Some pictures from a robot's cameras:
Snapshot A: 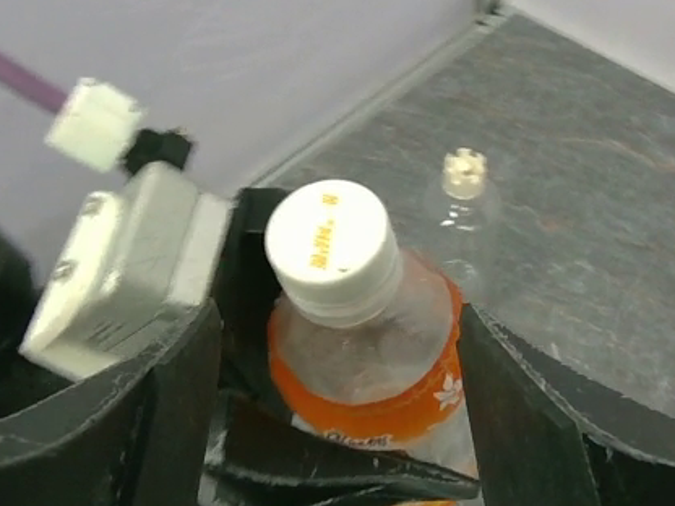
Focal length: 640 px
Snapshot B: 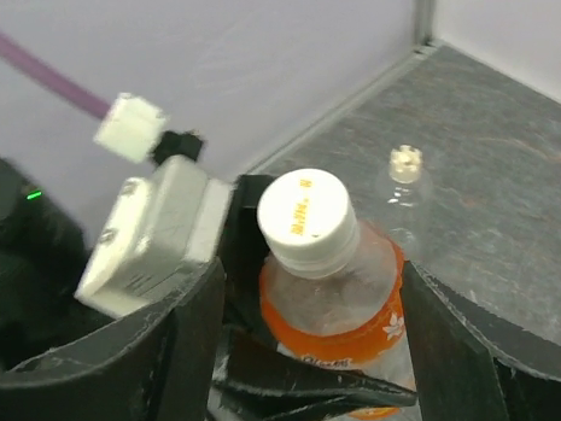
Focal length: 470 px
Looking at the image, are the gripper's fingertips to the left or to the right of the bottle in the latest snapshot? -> left
